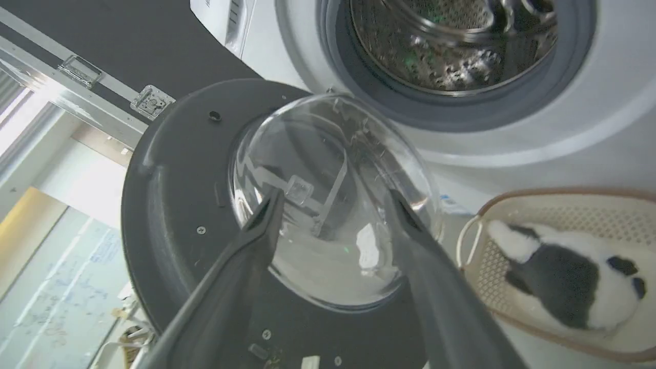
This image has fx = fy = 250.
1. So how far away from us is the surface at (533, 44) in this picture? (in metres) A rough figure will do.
0.30 metres
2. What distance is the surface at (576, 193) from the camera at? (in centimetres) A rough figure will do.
40 centimetres
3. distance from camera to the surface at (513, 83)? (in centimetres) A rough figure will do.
33 centimetres
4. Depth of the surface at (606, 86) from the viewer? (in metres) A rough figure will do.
0.27 metres
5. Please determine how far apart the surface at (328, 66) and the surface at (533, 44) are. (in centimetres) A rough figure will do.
29 centimetres
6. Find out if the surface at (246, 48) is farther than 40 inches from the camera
no
